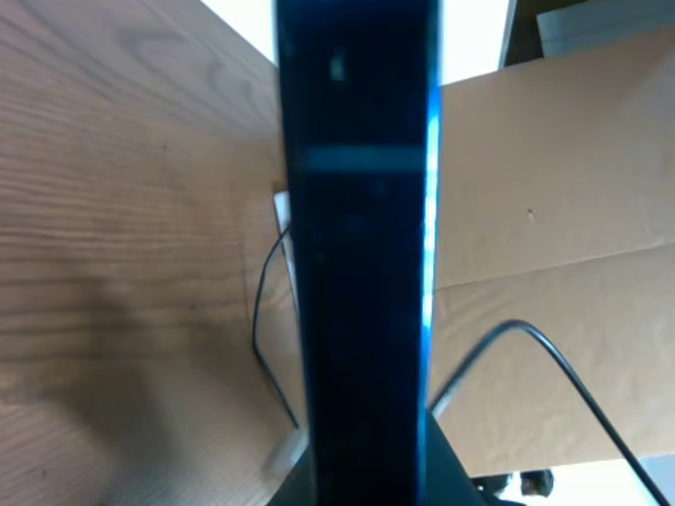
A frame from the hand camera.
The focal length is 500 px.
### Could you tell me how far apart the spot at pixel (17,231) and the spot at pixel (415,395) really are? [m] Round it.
0.29 meters.

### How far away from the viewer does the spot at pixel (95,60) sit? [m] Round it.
0.37 meters.

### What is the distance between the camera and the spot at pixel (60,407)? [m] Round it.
0.28 meters.

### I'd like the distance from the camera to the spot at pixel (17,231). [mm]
281 millimeters.

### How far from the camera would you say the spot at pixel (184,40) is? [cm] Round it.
51 centimeters.

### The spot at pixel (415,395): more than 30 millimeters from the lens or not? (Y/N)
Y.

